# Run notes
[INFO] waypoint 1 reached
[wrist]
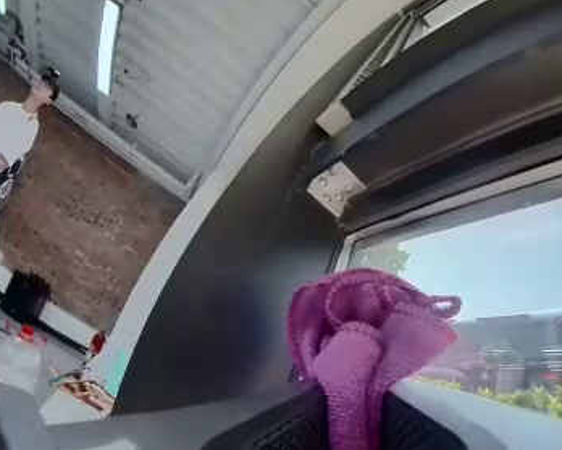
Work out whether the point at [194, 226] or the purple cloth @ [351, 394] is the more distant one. point at [194, 226]
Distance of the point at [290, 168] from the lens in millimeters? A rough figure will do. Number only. 225
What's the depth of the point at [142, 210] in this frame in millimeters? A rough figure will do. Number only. 3464
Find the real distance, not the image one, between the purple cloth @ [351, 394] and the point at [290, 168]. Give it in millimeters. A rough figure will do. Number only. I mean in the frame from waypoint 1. 188
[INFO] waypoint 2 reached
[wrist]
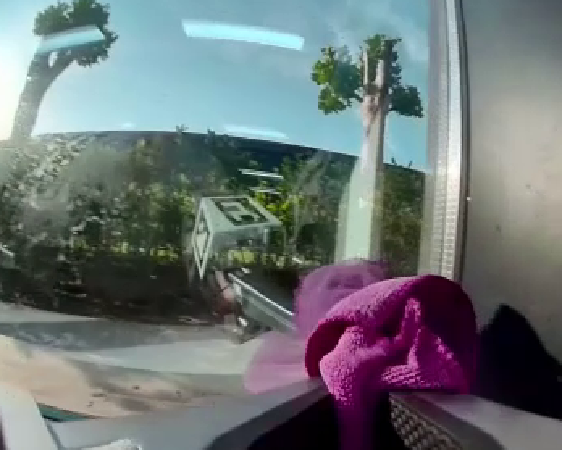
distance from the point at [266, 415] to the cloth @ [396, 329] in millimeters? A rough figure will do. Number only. 58
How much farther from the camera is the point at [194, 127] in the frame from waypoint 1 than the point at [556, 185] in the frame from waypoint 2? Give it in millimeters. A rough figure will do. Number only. 2819
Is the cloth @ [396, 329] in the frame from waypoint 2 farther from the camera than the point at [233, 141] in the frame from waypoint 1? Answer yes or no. no
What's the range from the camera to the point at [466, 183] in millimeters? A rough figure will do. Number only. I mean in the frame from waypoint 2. 133
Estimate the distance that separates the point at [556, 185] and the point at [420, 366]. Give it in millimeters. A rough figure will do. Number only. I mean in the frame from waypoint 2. 116
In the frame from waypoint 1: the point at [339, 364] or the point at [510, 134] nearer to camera point at [339, 364]
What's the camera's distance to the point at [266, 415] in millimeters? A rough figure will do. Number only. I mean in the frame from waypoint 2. 66
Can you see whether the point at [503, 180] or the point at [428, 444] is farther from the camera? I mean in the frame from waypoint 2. point at [503, 180]
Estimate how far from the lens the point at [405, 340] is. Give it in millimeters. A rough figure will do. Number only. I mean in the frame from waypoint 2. 79
